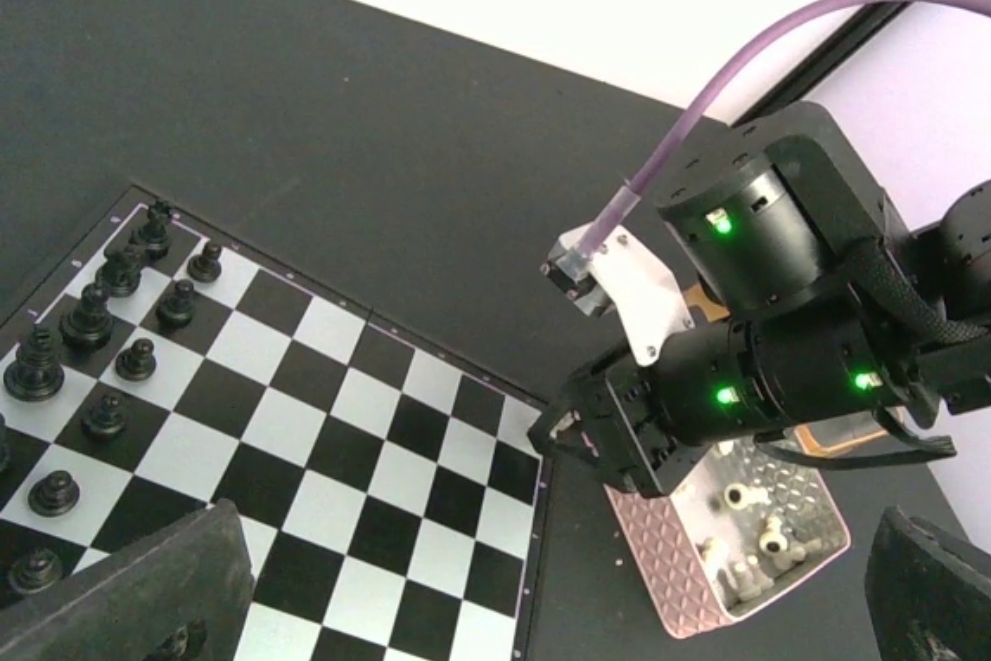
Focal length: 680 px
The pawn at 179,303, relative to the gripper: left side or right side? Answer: Left
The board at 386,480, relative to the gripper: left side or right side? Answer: Left
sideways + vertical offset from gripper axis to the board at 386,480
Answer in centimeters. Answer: Left by 9.0 cm and down by 15.2 cm
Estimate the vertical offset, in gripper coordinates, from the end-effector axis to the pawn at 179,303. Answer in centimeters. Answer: Down by 6.0 cm
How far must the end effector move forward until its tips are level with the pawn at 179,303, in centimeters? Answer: About 21.3 cm
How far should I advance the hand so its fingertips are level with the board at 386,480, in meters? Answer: About 0.200 m
